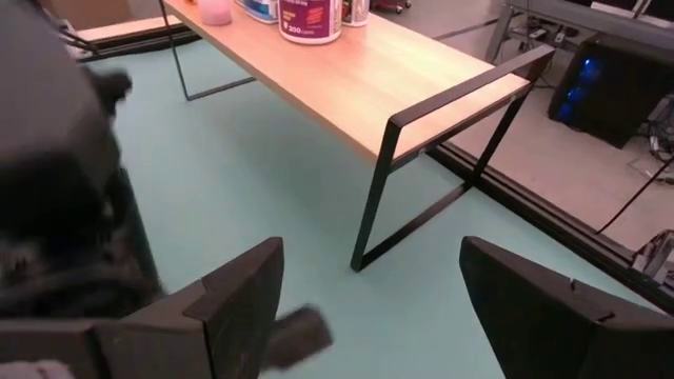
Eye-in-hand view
Prompt: Please give the three-axis offset from the jaws to the dark purple label at column 305, row 15. (Unit: centimetres) Format: JSON Count left and down and forward as positive.
Response: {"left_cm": 4.3, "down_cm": -10.0, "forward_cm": 26.8}

